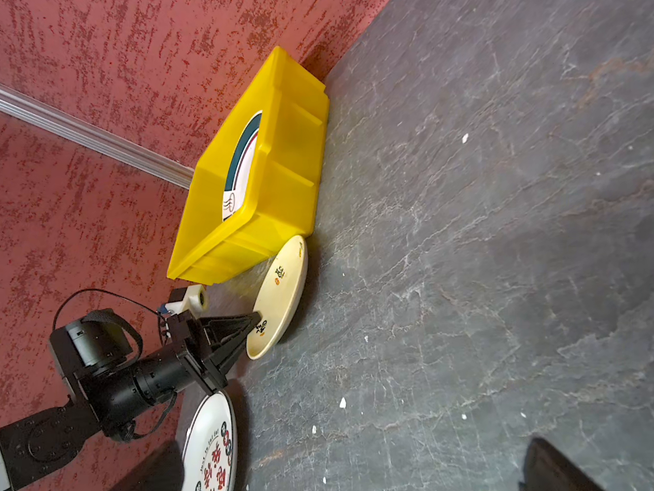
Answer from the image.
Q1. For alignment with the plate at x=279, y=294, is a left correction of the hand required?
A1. yes

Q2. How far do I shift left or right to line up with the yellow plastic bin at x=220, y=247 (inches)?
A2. left by 6.8 inches

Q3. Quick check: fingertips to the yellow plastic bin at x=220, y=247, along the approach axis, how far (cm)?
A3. 38.5 centimeters

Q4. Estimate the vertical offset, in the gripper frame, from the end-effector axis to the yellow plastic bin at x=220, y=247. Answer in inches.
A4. down by 4.4 inches

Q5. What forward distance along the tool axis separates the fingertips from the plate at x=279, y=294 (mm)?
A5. 338 millimeters

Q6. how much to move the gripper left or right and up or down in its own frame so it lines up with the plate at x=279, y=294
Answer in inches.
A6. left by 3.4 inches, down by 6.2 inches

